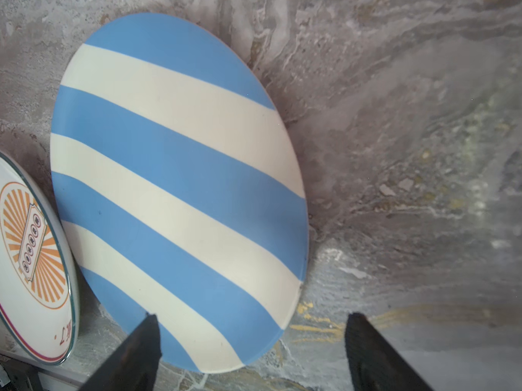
Suppose a sheet of paper hides the photo's left half. Would most of the white plate near (21, 253) be hidden?
1. yes
2. no
1.
Which side edge of the frame is the blue-and-white striped plate near (179, 183) closest to: right or left?
1. right
2. left
2.
If you covered the left half of this photo with your hand, would most of the blue-and-white striped plate near (179, 183) still be visible?
1. no
2. yes
1.
